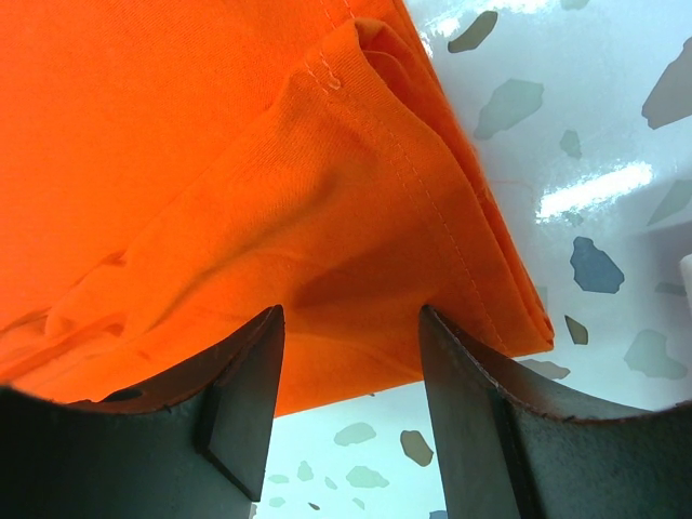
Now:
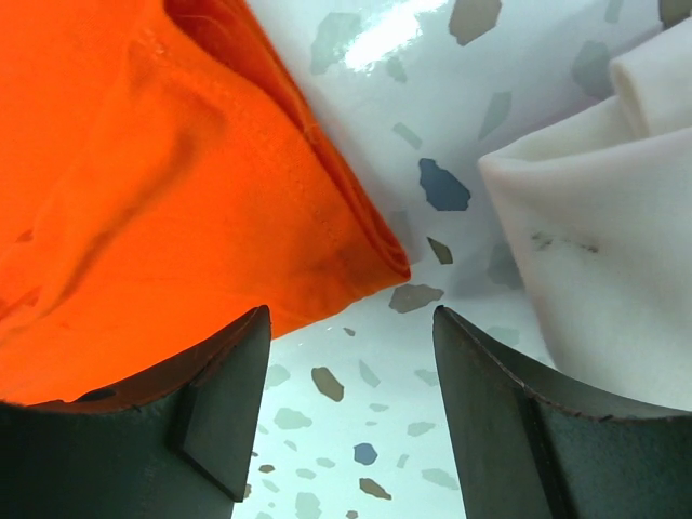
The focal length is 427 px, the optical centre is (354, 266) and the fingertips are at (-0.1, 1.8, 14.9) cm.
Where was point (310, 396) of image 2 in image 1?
[394, 457]
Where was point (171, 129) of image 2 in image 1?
[316, 167]
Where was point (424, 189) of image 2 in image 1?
[573, 268]
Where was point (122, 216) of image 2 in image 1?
[234, 252]
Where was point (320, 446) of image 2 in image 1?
[392, 507]
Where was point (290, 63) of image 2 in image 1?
[459, 119]
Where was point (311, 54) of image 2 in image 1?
[479, 118]
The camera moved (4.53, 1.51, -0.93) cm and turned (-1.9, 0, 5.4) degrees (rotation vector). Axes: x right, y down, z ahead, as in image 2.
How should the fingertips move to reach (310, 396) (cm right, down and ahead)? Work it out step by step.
In image 1: (394, 457)
Lens distortion: small
Without the rotation = (394, 457) rotated by (1.9, 0, -5.4) degrees = (410, 436)
Disparity in x = 410 − 310 = 100 px
Pixels from centre = 410 − 354 = 56 px
Depth = (focal length × move right − pixels from centre × move ahead) ÷ disparity = (427 × 4.53 − 56 × (-0.93)) ÷ 100 = (1934.31 − (-52.08)) ÷ 100 = 1986.39 ÷ 100 = 19.9 cm
Right of the camera = (x − centre x) × depth ÷ focal length = (310 − 354) × 19.9 ÷ 427 = -2.1 cm
Down from the camera = (y − centre y) × depth ÷ focal length = (396 − 266) × 19.9 ÷ 427 = 6.1 cm
Offset = (right, down, depth) − fingertips = (-2.1, 6.1, 19.9) − (-0.1, 1.8, 14.9) = (-2.0, 4.3, 5.0) cm
Between the fingers? no
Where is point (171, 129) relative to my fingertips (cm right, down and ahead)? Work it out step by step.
In image 1: (316, 167)
Lens distortion: small
Without the rotation = (316, 167) rotated by (1.9, 0, -5.4) degrees = (306, 156)
Disparity in x = 306 − 171 = 135 px
Pixels from centre = 306 − 354 = -48 px
Depth = (focal length × move right − pixels from centre × move ahead) ÷ disparity = (427 × 4.53 − (-48) × (-0.93)) ÷ 135 = (1934.31 − 44.64) ÷ 135 = 1889.67 ÷ 135 = 14.0 cm
Right of the camera = (x − centre x) × depth ÷ focal length = (171 − 354) × 14.0 ÷ 427 = -6.0 cm
Down from the camera = (y − centre y) × depth ÷ focal length = (129 − 266) × 14.0 ÷ 427 = -4.5 cm
Offset = (right, down, depth) − fingertips = (-6.0, -4.5, 14.0) − (-0.1, 1.8, 14.9) = (-5.9, -6.3, -0.9) cm
Between the fingers? no
